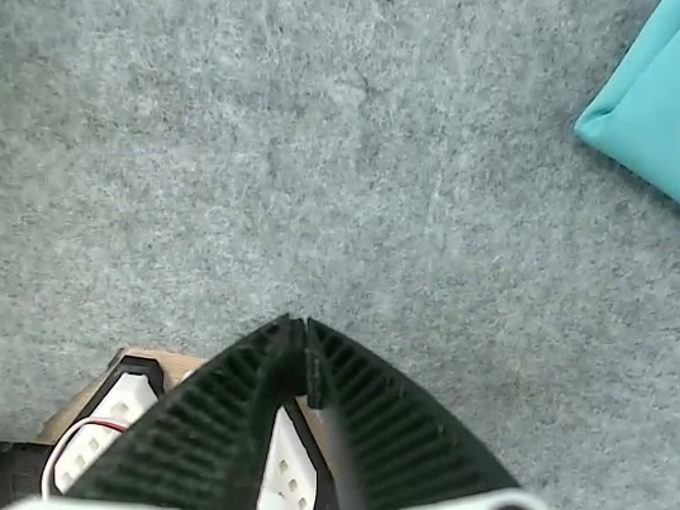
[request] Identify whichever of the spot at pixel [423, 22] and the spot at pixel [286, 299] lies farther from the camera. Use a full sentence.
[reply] Measured from the camera, the farther of the spot at pixel [423, 22] and the spot at pixel [286, 299] is the spot at pixel [286, 299].
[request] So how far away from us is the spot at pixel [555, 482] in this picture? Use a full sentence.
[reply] The estimated depth of the spot at pixel [555, 482] from the camera is 264 mm.
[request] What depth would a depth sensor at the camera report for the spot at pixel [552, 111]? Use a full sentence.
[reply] The range from the camera to the spot at pixel [552, 111] is 206 mm.
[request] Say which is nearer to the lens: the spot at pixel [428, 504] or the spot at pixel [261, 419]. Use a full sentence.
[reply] Weighing the spot at pixel [428, 504] against the spot at pixel [261, 419] for camera distance, the nearer is the spot at pixel [428, 504].
